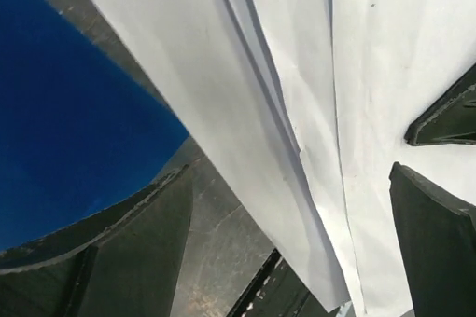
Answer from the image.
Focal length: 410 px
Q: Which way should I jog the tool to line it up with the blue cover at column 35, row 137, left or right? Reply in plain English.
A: Relative to the end effector, the blue cover falls on the left.
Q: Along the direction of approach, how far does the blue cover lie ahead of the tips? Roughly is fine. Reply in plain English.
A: Along where the gripper points, the separation between its tips and the blue cover is 134 mm.
